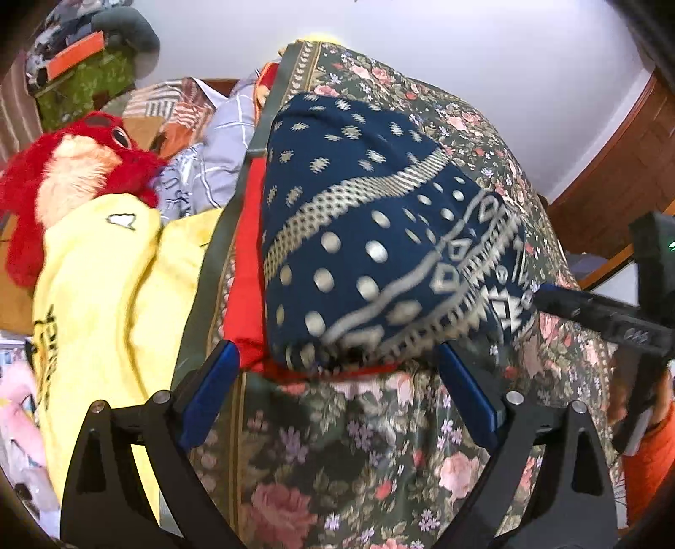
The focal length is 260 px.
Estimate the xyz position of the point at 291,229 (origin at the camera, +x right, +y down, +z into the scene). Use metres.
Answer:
(-0.021, -0.019, 0.114)

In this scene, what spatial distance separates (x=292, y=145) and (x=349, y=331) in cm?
10.8

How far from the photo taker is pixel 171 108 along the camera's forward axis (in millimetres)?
508

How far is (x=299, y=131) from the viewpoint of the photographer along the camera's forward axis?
0.140 meters

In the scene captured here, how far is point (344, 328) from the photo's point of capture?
0.096 meters

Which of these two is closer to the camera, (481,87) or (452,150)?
(452,150)

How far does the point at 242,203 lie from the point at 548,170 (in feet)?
7.595

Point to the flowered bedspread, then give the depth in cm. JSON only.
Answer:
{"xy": [337, 455], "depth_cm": 16.6}

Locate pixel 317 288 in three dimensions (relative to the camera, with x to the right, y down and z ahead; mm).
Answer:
(-8, 6, 102)

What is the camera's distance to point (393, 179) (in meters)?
0.140

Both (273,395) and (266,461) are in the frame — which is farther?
(273,395)

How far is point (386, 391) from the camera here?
21.7 centimetres

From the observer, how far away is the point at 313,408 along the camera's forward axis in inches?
7.36

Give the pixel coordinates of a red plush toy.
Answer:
(72, 169)

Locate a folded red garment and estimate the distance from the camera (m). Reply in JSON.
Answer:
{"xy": [248, 270], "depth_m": 0.178}

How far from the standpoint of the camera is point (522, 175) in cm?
55.0

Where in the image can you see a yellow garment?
[105,296]

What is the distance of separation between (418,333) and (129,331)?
19.2cm

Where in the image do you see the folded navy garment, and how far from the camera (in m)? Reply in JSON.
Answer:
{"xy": [370, 249], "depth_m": 0.099}

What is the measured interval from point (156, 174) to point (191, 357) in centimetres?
31.7

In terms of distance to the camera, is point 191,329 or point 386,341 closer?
point 386,341

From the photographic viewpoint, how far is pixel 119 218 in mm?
198
